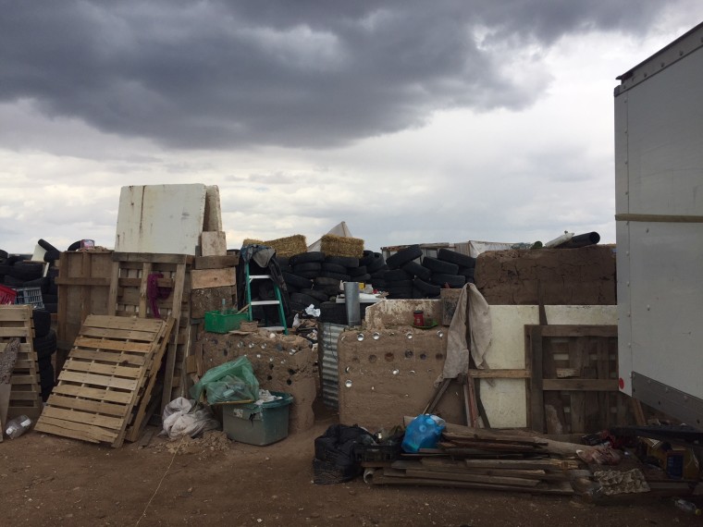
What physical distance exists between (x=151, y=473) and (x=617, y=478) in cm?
505

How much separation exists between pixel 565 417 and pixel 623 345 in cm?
311

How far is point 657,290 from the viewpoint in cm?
377

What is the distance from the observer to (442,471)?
574 cm

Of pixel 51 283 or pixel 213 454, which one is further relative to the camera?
pixel 51 283

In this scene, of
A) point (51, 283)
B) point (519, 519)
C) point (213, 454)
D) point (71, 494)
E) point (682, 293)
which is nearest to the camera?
point (682, 293)

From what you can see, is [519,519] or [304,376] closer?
[519,519]

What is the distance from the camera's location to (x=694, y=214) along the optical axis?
338 centimetres

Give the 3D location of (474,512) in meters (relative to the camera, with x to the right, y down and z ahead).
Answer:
(1.14, 2.30, 5.27)

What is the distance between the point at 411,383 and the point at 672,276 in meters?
4.08

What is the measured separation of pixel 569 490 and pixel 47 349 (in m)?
7.67

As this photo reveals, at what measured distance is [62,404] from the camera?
26.6 ft

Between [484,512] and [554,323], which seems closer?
[484,512]

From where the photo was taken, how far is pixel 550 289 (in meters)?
7.14

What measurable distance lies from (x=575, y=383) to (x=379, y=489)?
2737mm

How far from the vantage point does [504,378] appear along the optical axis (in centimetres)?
700

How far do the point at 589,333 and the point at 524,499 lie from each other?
228 centimetres

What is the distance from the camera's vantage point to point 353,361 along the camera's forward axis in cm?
732

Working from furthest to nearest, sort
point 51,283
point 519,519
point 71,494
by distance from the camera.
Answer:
1. point 51,283
2. point 71,494
3. point 519,519

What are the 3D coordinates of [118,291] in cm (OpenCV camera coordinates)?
(-391, 47, 960)

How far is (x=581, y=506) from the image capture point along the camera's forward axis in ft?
17.7

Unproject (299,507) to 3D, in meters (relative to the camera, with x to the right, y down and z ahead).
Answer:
(-0.51, 2.37, 5.55)

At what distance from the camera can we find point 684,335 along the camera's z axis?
348 centimetres
